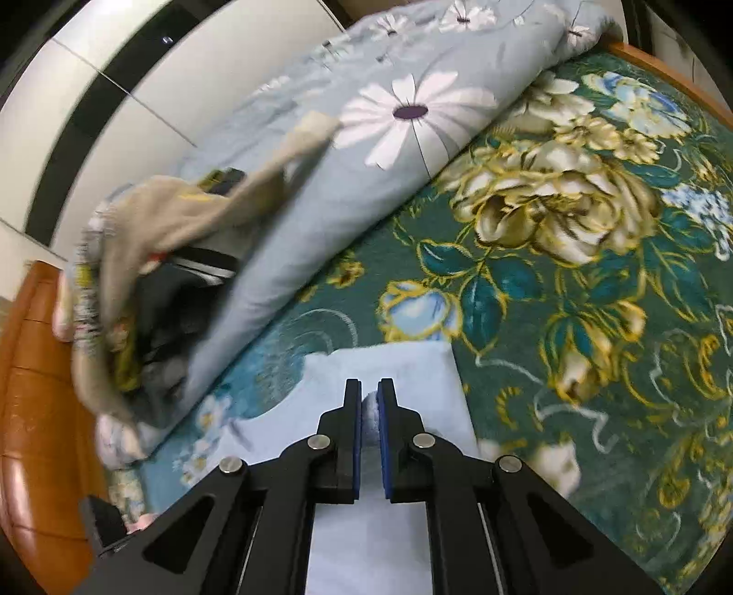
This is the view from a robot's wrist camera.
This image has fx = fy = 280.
The surface at (213, 103) has a depth from the camera of 102.2cm.
The surface at (363, 306) has a depth from the camera of 30.6cm.
The surface at (568, 204) has a depth from the camera of 21.9cm.
The surface at (437, 155) has a depth from the camera of 29.9cm.
The rolled grey-blue daisy duvet located at (367, 151) has a depth from the camera of 32.6cm.
The surface at (175, 233) has a depth from the camera of 30.7cm.
Measured from the camera, the surface at (545, 405) is 17.8cm away.
The estimated depth of the surface at (430, 373) from the camera is 22.8cm.
